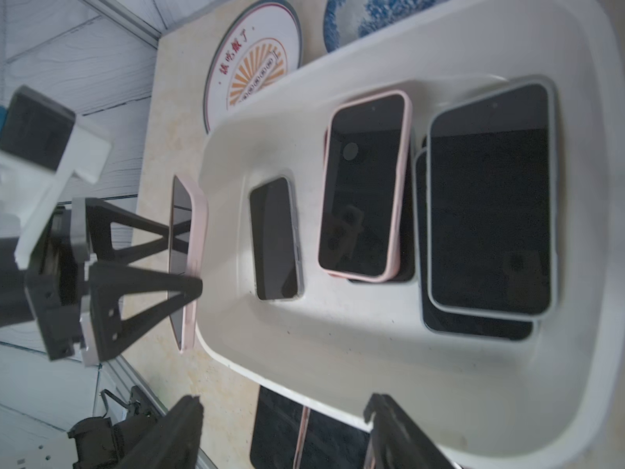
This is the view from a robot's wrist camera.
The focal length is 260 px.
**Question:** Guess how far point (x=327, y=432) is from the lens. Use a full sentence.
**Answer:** In this image, the depth of point (x=327, y=432) is roughly 28.1 cm.

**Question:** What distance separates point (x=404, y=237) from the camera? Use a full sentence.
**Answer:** The range from the camera to point (x=404, y=237) is 23.9 cm.

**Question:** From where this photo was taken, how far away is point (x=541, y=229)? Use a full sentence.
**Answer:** The depth at point (x=541, y=229) is 18.5 cm.

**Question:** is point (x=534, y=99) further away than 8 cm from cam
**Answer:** yes

